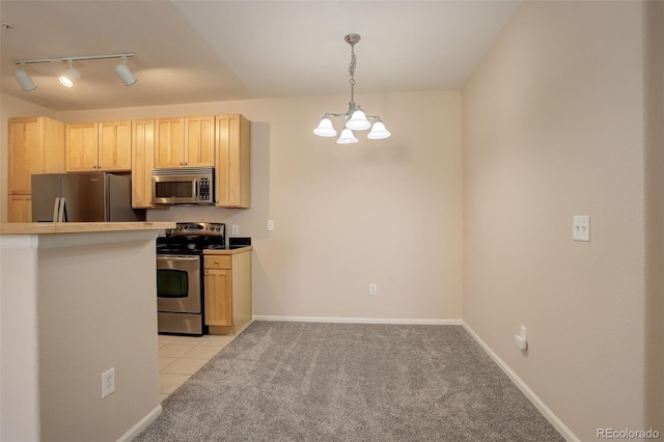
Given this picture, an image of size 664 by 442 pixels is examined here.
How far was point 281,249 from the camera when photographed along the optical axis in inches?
142

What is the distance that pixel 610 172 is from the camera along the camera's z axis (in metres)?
1.30

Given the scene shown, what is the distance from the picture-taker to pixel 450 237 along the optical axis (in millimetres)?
3406

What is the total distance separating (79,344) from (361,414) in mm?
1505

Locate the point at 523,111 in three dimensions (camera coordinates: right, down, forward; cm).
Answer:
(130, -74, 204)

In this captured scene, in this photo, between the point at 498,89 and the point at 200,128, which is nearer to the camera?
the point at 498,89

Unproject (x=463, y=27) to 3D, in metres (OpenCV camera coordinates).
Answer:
(1.00, -1.48, 2.30)

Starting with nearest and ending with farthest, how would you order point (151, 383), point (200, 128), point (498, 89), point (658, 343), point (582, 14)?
1. point (658, 343)
2. point (582, 14)
3. point (151, 383)
4. point (498, 89)
5. point (200, 128)

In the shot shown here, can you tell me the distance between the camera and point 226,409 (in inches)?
72.8

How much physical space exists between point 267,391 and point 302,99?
3047 millimetres

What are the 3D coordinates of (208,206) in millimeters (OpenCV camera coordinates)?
(-1523, -172, 3686)

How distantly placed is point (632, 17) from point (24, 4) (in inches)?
135

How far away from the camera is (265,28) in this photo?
2.32 metres

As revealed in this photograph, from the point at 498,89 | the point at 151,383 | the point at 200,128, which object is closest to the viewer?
the point at 151,383

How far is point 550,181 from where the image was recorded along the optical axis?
1.74 meters

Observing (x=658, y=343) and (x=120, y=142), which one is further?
(x=120, y=142)

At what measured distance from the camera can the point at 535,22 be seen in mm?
1879

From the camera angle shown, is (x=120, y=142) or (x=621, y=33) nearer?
(x=621, y=33)

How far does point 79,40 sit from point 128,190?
1.60 metres

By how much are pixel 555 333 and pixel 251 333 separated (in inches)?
104

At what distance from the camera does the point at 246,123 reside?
11.6ft

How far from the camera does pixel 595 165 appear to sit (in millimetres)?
1395

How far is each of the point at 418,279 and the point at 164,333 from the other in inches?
111
